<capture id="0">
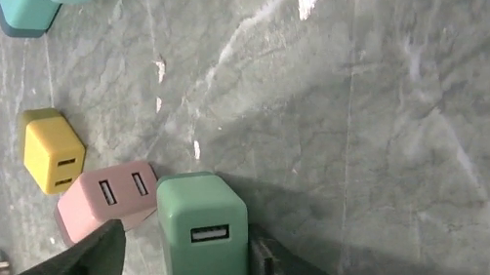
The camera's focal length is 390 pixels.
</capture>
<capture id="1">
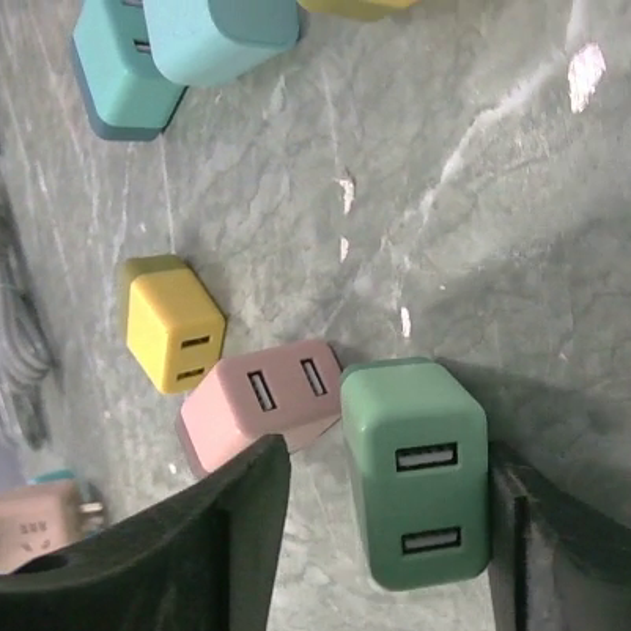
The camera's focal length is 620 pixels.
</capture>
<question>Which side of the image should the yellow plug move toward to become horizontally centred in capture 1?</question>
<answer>Right</answer>
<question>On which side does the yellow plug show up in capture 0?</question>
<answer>Left</answer>
